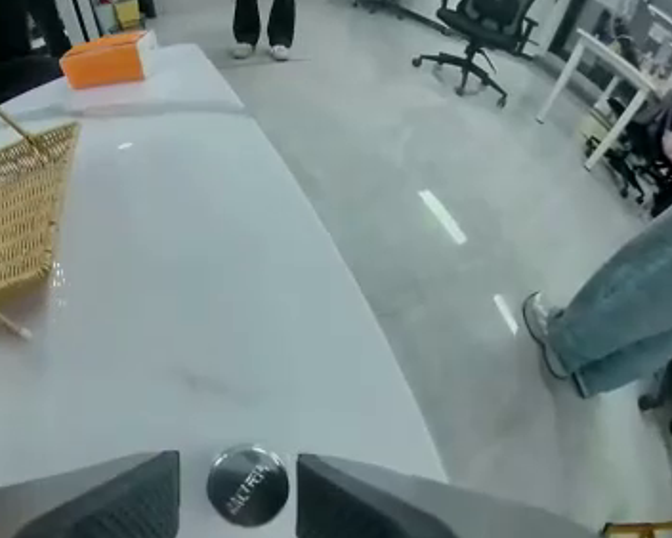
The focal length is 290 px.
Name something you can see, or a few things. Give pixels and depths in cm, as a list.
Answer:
- small round silver cap [245, 487]: 8.0 cm

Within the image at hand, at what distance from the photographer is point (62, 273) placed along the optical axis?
178 millimetres

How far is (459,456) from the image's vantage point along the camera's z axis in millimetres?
613

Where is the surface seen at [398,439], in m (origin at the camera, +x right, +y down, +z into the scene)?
(0.049, 0.115, 0.185)

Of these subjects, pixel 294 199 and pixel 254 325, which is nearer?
pixel 254 325

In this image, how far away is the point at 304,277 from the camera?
0.237 meters

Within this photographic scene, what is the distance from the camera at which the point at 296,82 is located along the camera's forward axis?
4.692 ft

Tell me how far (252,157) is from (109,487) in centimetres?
32.6

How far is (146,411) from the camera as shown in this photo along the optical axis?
145 mm

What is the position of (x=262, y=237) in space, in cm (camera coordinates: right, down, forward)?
(-6.3, -2.9, 24.9)

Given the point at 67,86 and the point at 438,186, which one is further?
the point at 438,186

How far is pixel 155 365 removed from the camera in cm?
16.4

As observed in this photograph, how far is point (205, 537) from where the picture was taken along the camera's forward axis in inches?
4.51

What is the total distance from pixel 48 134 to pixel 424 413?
0.852 meters

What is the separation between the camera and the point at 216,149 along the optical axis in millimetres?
307

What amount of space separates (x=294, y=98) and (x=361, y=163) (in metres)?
0.546

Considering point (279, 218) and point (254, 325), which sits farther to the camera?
point (279, 218)

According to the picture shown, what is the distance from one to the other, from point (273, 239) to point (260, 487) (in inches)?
7.94
